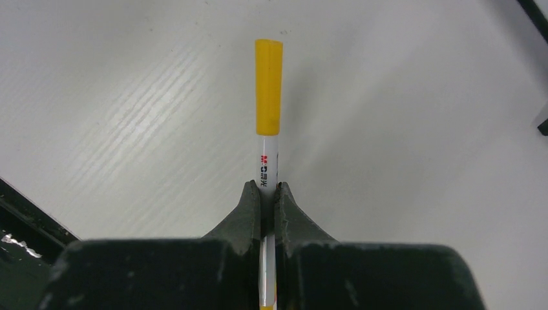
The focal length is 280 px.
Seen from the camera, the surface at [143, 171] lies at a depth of 18 centimeters.
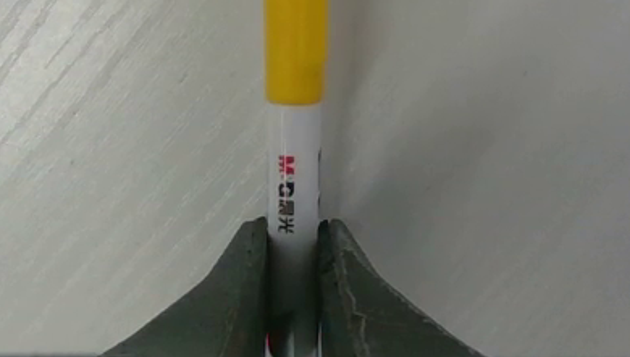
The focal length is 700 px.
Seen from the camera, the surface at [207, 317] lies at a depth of 9 centimeters.
